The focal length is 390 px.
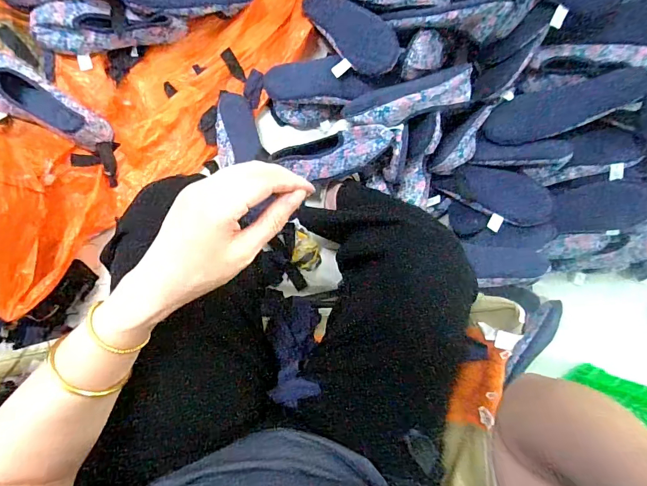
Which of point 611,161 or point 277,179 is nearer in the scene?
point 277,179

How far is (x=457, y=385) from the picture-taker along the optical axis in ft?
1.612

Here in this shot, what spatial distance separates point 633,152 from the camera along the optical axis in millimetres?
752

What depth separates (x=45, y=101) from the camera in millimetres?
691

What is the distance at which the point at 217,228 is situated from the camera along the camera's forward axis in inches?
9.86

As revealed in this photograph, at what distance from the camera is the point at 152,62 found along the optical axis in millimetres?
766

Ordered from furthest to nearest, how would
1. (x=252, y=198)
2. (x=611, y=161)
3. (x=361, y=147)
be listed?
(x=611, y=161), (x=361, y=147), (x=252, y=198)

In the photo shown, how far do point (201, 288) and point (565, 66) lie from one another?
89.0 cm

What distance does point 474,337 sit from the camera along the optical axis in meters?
0.467

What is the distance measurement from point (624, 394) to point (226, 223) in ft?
2.931

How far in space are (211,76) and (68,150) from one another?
310mm

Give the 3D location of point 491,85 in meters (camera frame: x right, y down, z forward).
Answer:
(0.339, -0.317, 0.788)

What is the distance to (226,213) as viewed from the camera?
0.252 meters

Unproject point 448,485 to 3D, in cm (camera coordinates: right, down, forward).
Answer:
(15.5, 30.1, 48.4)

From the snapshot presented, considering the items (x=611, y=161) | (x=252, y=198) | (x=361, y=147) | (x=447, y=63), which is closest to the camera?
(x=252, y=198)

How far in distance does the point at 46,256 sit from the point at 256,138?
445 mm

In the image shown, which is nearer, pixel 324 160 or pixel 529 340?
pixel 324 160

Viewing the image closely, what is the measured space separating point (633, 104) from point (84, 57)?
1.029 m

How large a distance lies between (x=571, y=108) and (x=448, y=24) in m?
0.302

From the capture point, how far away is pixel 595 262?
825mm

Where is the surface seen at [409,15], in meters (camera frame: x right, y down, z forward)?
(0.161, -0.423, 0.727)

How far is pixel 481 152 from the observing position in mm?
837

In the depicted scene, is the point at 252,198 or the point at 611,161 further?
the point at 611,161
